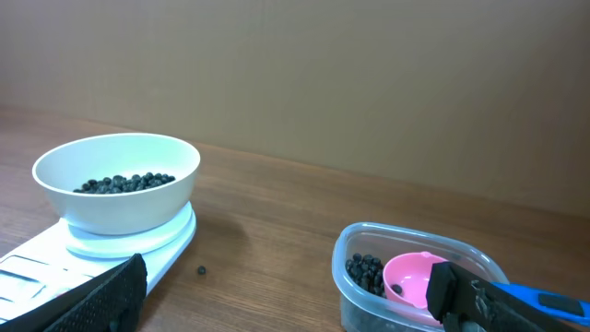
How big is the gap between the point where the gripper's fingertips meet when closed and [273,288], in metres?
0.254

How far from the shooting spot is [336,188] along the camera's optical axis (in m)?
0.556

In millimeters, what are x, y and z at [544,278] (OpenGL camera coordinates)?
(337, -151, -396)

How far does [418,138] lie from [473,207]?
16.0 cm

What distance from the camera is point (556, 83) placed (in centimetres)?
49.3

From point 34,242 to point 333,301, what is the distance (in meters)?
0.324

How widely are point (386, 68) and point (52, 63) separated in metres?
0.741

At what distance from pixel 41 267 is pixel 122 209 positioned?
100 mm

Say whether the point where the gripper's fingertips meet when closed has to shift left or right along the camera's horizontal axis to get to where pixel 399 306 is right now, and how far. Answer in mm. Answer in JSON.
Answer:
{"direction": "right", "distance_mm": 84}

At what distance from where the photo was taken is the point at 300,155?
64.5 cm

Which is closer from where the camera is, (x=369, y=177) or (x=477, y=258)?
(x=477, y=258)

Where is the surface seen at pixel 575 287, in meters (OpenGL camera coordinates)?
(0.370, -0.159, -0.388)

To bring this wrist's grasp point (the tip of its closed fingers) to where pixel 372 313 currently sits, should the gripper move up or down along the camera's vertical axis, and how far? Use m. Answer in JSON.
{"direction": "down", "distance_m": 0.082}

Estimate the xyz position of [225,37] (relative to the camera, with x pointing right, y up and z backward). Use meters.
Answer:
(-0.130, 0.250, -0.582)

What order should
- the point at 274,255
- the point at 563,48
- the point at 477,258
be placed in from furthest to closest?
the point at 563,48
the point at 274,255
the point at 477,258

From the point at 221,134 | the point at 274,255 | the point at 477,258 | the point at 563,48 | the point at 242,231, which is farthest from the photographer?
the point at 221,134

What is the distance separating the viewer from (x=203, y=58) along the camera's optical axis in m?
0.609

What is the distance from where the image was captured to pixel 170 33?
603 mm

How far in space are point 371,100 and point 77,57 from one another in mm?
650

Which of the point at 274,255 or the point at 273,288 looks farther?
the point at 274,255

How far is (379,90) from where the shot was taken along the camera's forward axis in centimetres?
56.0

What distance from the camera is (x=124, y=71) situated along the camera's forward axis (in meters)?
0.656

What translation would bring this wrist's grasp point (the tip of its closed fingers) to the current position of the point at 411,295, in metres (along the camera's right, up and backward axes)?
(0.110, -0.085, -0.179)

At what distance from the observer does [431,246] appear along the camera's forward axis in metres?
0.323

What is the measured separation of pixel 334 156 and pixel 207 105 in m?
0.293

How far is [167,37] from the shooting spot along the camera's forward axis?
0.607 meters

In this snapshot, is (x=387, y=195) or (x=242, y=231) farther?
(x=387, y=195)
